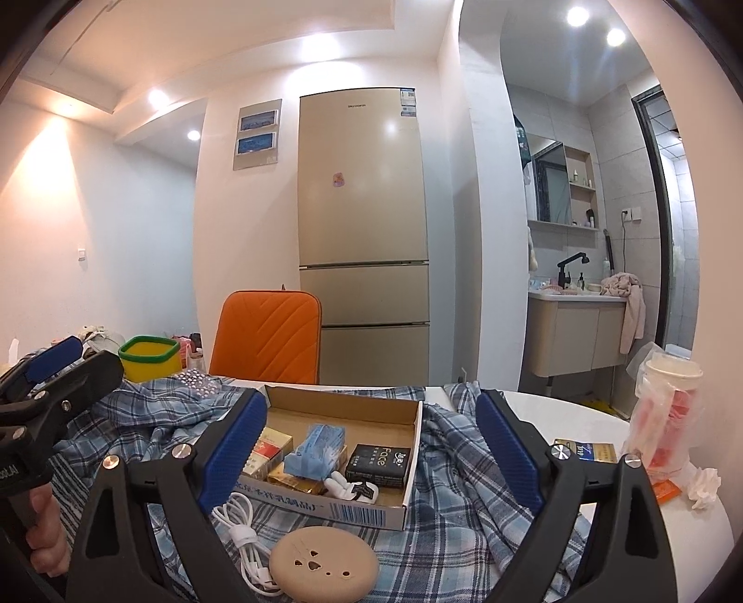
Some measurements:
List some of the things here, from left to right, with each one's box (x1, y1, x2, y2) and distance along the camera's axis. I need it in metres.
yellow green bin: [118, 336, 182, 383], 0.404 m
orange chair: [210, 290, 321, 385], 0.618 m
shallow cardboard box: [237, 386, 423, 530], 0.370 m
blue plastic packet: [284, 424, 345, 481], 0.241 m
gold refrigerator: [298, 88, 430, 386], 1.092 m
black small box: [345, 444, 411, 488], 0.263 m

